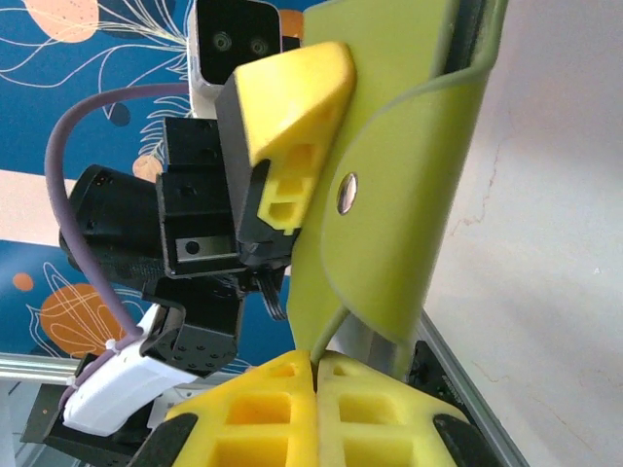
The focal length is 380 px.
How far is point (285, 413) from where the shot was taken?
71 millimetres

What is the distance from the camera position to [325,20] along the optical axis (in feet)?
0.371

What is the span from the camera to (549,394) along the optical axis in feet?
0.951

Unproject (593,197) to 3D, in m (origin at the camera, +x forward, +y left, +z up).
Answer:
(0.276, -0.207, 0.027)

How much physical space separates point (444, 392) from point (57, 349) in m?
0.730

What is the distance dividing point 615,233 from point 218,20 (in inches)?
10.94

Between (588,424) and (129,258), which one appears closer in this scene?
(129,258)

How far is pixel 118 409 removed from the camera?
1.177 ft

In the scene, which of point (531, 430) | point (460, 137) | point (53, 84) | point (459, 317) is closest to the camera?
point (460, 137)

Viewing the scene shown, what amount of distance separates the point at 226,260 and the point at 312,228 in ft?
0.171

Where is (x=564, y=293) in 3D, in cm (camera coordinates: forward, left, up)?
(29.0, -19.5, -4.6)

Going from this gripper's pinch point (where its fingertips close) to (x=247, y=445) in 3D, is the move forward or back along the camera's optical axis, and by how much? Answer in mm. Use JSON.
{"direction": "back", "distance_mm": 34}

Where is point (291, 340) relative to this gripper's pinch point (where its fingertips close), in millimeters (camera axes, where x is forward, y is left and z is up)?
(645, 36, -172)

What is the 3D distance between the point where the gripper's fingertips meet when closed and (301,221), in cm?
5.8

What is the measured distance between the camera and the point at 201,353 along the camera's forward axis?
278 millimetres

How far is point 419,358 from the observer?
0.495 meters

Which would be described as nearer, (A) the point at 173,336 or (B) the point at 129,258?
(B) the point at 129,258

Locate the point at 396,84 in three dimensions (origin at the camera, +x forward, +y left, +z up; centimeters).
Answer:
(8.4, -1.9, 3.3)

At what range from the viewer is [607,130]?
0.890 ft

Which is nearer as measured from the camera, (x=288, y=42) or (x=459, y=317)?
(x=288, y=42)

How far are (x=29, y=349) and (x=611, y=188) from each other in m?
0.943

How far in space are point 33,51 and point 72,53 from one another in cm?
5.6

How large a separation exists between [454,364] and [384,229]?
0.416 metres

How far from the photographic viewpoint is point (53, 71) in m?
0.574

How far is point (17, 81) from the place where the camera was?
578 mm

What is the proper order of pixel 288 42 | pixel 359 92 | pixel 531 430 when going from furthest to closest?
1. pixel 531 430
2. pixel 288 42
3. pixel 359 92

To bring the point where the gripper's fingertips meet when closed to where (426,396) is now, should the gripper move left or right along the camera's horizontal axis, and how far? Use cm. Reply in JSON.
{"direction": "right", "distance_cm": 2.0}
